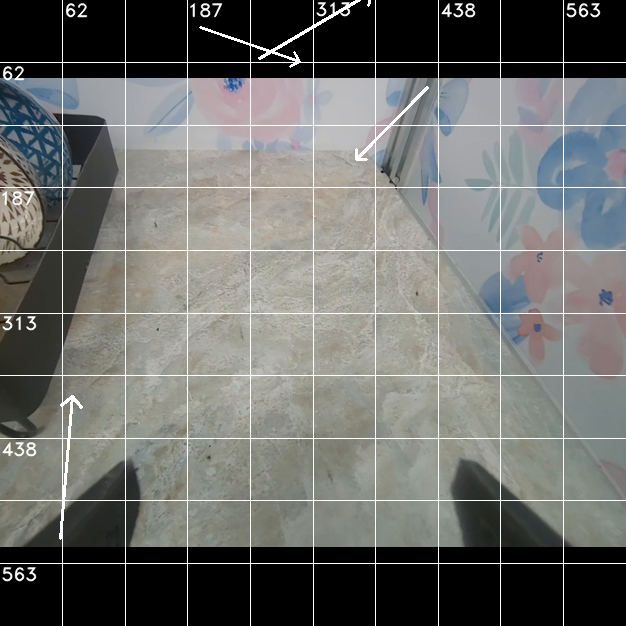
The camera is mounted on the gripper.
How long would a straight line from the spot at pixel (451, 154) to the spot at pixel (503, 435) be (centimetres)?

about 33.4 centimeters

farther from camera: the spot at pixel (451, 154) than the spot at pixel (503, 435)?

yes

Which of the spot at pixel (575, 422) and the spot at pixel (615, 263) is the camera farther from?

the spot at pixel (575, 422)

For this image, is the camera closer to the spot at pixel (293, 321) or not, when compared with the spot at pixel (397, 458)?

no

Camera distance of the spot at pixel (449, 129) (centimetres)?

about 43.1 centimeters

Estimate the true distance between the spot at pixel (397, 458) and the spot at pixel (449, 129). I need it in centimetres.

about 39.4 centimeters

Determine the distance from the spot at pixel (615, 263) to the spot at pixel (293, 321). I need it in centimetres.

about 26.5 centimeters

